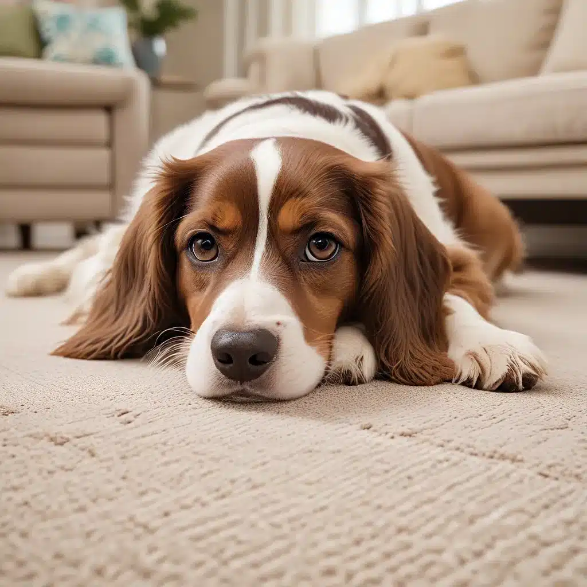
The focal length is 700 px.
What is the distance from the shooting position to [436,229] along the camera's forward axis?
2.02 m

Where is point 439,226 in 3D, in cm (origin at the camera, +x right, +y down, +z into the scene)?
(43, -20, 207)

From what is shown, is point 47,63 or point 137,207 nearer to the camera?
point 137,207

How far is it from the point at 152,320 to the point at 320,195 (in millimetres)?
496

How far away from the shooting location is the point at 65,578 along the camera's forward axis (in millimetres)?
625

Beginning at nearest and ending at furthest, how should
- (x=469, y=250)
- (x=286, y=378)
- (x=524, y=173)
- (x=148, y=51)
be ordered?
(x=286, y=378), (x=469, y=250), (x=524, y=173), (x=148, y=51)

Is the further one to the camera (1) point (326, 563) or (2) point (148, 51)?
(2) point (148, 51)

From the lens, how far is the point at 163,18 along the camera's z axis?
7180mm

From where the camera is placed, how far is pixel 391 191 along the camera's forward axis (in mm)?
1545

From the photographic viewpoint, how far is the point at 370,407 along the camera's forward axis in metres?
1.19

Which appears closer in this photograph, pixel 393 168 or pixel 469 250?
pixel 393 168

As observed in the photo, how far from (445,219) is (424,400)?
112cm

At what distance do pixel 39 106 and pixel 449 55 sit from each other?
2797mm

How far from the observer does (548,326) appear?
210 centimetres

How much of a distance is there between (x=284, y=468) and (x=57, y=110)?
4.39m

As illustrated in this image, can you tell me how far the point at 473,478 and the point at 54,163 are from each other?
14.5 feet

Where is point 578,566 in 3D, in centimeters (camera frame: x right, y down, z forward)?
(27, 25, 65)

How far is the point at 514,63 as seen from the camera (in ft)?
15.6

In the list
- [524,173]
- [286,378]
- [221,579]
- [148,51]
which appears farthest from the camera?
[148,51]

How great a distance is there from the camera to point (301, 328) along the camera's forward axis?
1.26m

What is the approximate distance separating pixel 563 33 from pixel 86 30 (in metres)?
3.51

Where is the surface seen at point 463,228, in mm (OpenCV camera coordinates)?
(633, -242, 2619)

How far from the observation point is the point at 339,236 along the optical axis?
142 centimetres
